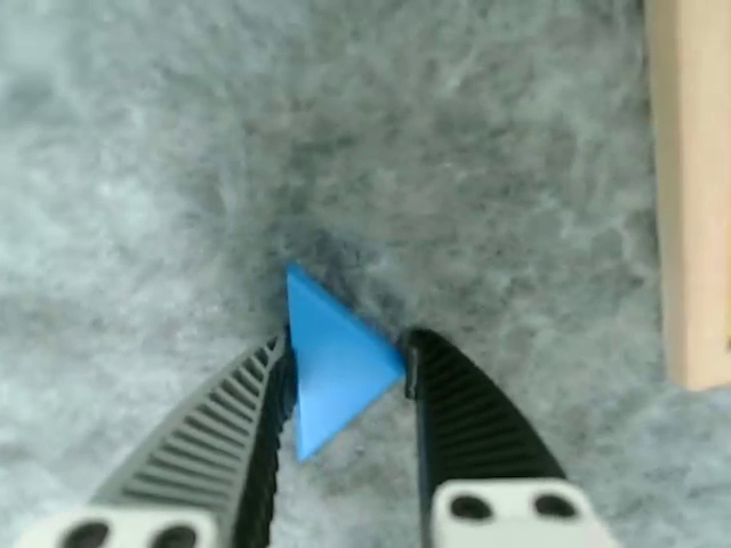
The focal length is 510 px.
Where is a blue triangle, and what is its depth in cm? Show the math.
Position in the image: (337, 365)
Endpoints: (296, 362), (401, 356)
Apparent size = √((401 - 296)² + (362 - 356)²) = 105 px
Real size ≈ 2.5 cm
Depth = focal length × real size / apparent size = 510 × 2.5 / 105 = 12.1 cm
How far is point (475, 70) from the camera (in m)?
0.100
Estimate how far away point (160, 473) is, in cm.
8.2
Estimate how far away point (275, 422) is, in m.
0.104
